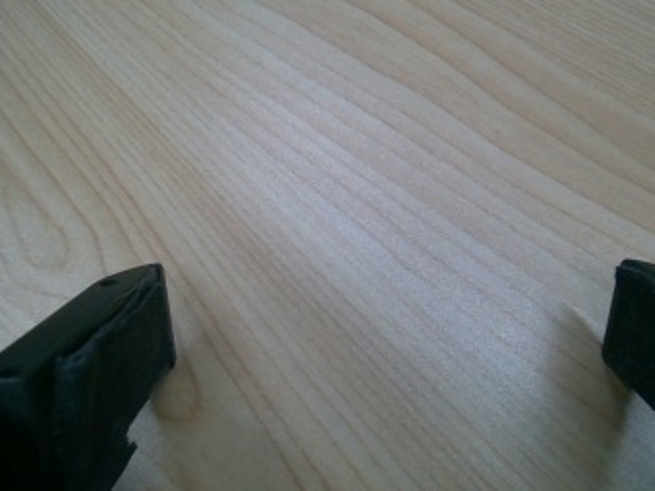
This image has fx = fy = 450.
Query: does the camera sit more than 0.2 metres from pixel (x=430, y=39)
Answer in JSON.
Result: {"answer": false}
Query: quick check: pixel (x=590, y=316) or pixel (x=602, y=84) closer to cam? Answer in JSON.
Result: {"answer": "pixel (x=590, y=316)"}
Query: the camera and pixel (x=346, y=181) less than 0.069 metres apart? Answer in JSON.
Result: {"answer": false}
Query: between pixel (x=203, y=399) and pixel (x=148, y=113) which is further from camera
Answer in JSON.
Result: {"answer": "pixel (x=148, y=113)"}
